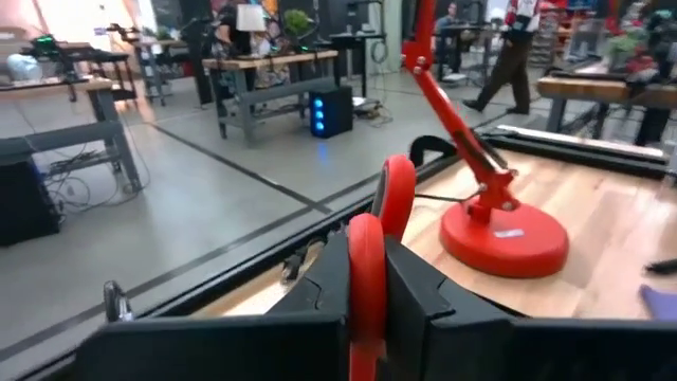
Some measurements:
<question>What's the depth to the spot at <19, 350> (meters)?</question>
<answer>1.360</answer>
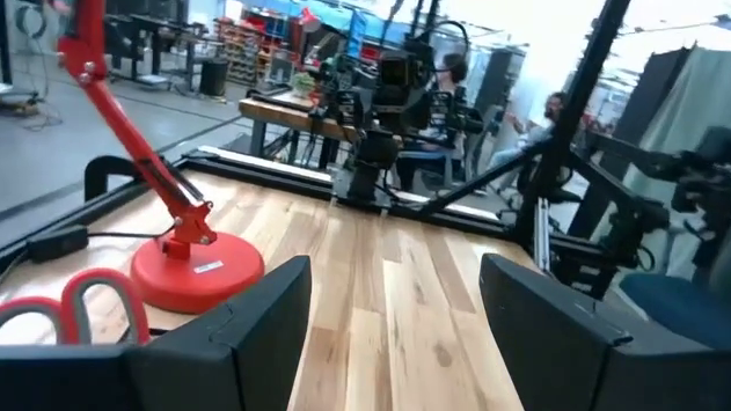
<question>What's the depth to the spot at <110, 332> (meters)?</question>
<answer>0.355</answer>
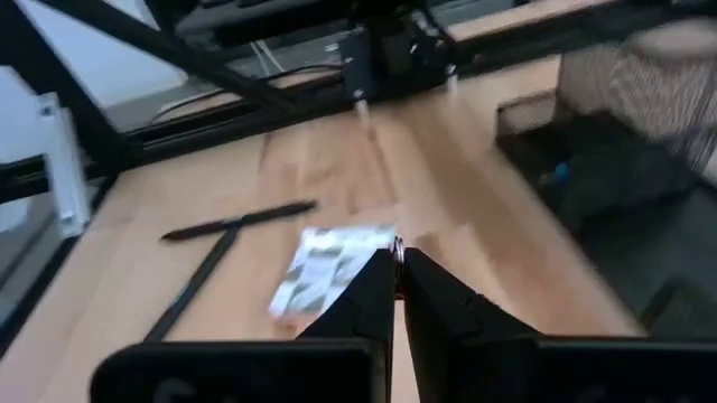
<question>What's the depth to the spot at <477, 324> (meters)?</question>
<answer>0.062</answer>
